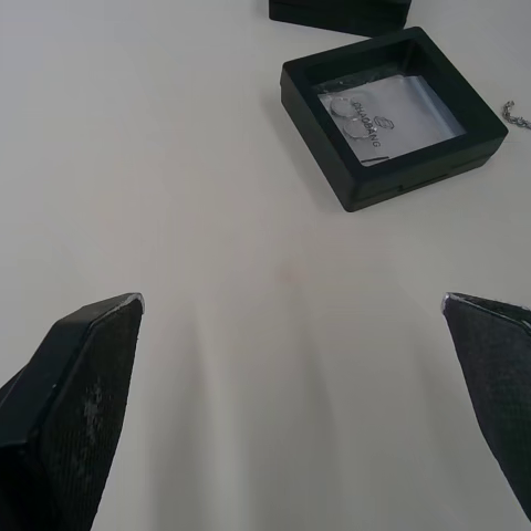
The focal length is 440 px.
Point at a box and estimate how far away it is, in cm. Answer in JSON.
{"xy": [392, 122], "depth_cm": 18.8}
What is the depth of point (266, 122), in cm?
19.8
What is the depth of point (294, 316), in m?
0.157
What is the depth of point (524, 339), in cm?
7.2
